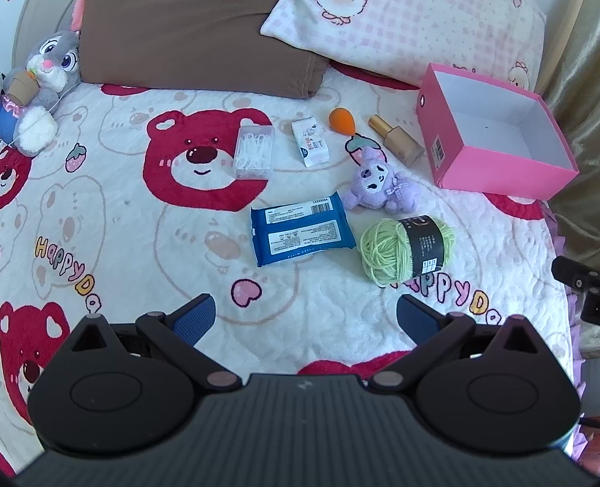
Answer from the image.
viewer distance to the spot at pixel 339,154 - 43.5 centimeters
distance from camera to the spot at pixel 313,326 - 32.8 centimeters
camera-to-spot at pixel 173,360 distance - 6.8 centimeters
